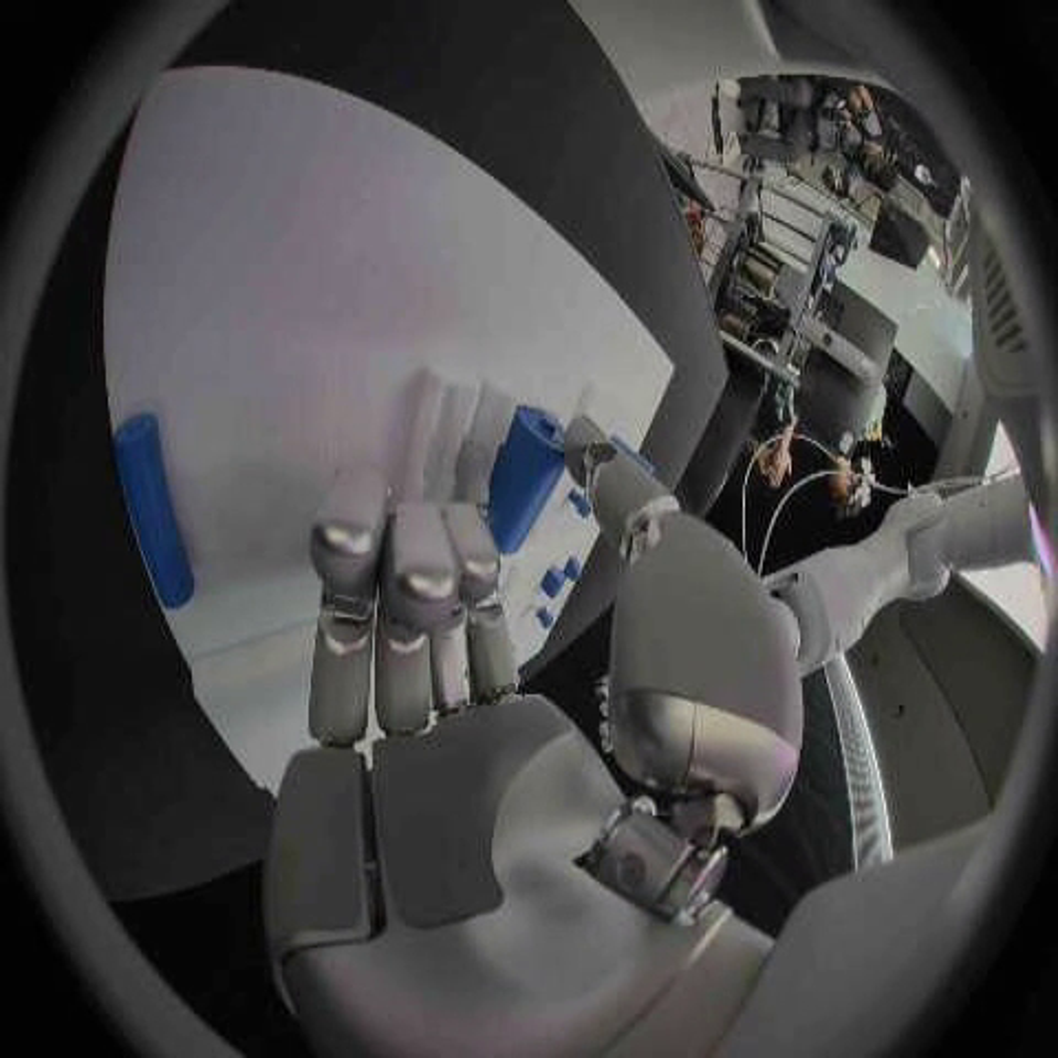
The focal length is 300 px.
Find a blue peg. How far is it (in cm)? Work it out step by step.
Pixel: (525, 474)
Opposite edges: (494, 470), (551, 493)
Size in the image = √((551 - 494)² + (493 - 470)²) = 61 px
Real size ≈ 3.2 cm
Depth = focal length · real size / size in the image = 300 · 3.2 / 61 = 15.7 cm
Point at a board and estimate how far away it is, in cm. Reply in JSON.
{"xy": [331, 267], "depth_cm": 6.7}
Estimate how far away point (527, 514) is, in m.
0.155
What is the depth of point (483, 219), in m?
0.090
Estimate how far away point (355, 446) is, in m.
0.105
